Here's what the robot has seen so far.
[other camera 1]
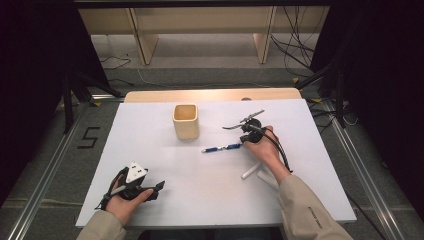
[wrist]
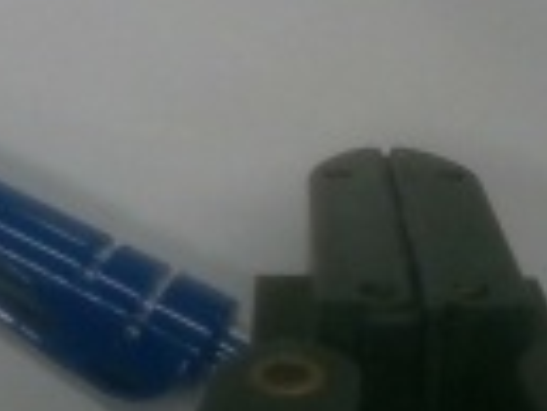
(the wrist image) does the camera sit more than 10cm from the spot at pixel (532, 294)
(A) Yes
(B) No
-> B
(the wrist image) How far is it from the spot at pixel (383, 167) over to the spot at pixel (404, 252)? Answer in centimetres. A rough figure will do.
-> 2cm
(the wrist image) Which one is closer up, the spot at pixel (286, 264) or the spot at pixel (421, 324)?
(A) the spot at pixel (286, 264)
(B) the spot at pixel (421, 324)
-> B
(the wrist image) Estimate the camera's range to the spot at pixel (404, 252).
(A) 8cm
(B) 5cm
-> A
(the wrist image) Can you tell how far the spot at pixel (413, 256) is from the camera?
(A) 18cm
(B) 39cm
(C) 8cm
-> C
